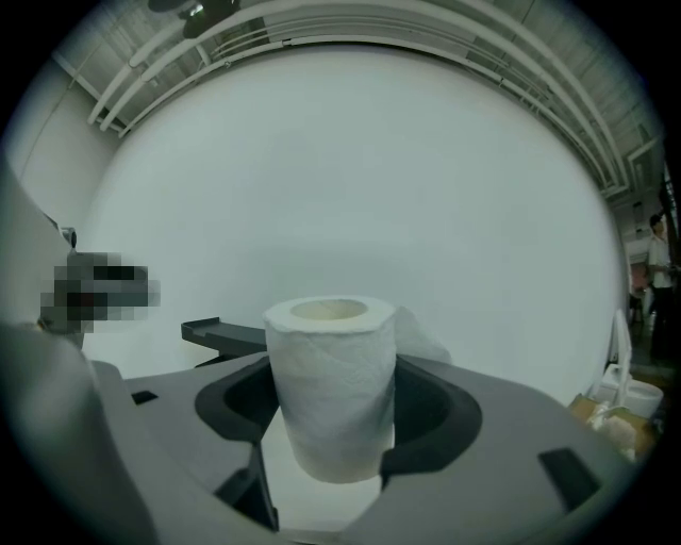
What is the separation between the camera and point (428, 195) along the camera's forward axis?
0.282m

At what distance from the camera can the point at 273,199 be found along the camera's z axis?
28.4 cm

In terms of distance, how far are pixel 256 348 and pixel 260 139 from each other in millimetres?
431

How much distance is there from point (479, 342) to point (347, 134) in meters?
0.513

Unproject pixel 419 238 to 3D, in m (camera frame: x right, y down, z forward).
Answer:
(0.144, -0.060, 0.271)

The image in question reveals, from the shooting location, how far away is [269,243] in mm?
272

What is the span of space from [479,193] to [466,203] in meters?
0.059

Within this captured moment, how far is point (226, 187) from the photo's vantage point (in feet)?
0.937

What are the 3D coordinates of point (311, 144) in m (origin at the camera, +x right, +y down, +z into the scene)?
(-0.063, -0.277, 0.292)

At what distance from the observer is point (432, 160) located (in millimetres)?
286

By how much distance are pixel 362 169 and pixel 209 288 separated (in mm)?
384

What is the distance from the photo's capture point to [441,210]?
0.279m

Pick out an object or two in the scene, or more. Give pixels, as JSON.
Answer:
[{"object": "holder", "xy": [223, 336]}, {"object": "new roll", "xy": [330, 386]}]

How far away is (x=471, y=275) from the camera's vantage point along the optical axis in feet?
0.854

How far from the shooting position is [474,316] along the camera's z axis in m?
0.248
